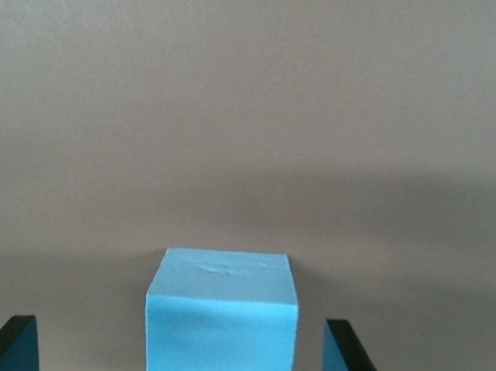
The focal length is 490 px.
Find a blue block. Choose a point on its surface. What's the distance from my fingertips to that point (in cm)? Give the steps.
Where the fingertips would meet: at (185, 330), depth ≈ 16.4 cm
Blue block: at (220, 341), depth ≈ 19.3 cm
Ahead = object depth − fingertip depth = 19.3 − 16.4 = 2.9 cm
Right of the fingertips ≈ 1.2 cm
Down from the fingertips ≈ 1.5 cm
Total distance = √(ahead² + right² + down²) = √(2.9² + 1.2² + 1.5²) = 3.5 cm
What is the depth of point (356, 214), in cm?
24.7
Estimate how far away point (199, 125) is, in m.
0.245
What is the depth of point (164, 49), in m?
0.241
